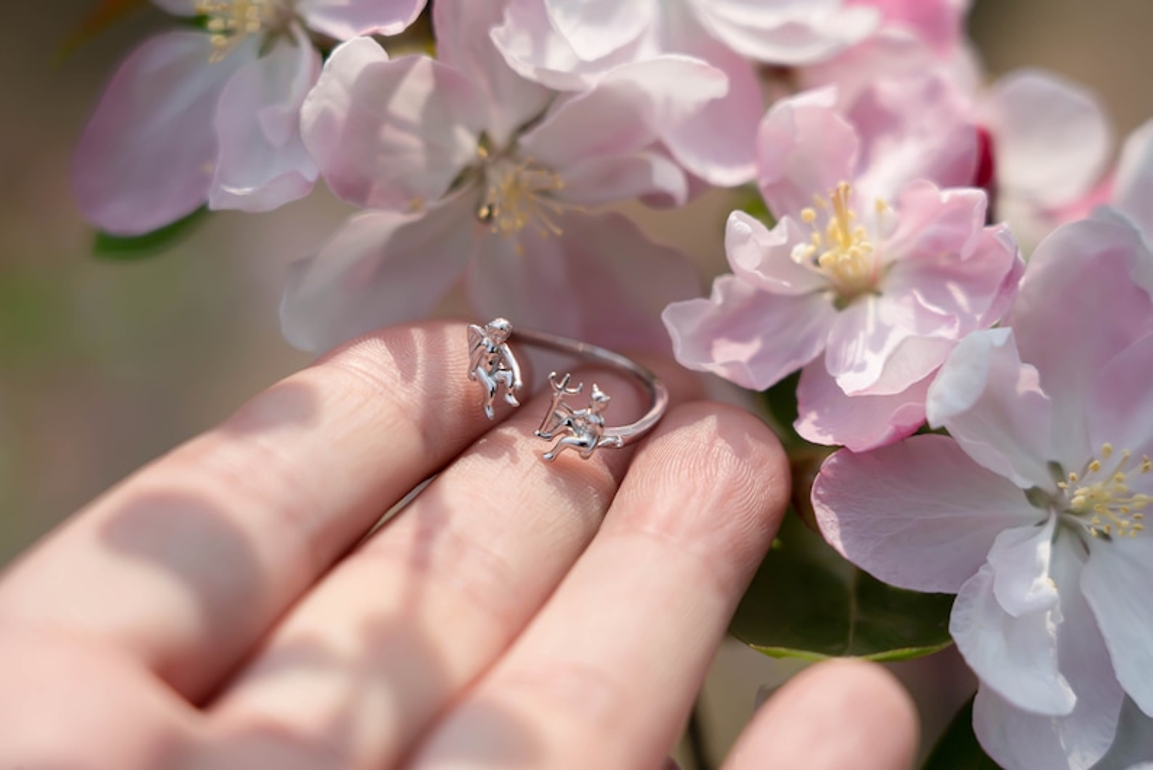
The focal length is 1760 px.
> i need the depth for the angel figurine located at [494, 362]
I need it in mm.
185
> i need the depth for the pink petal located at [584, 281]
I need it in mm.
193
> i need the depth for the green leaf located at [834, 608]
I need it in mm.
175
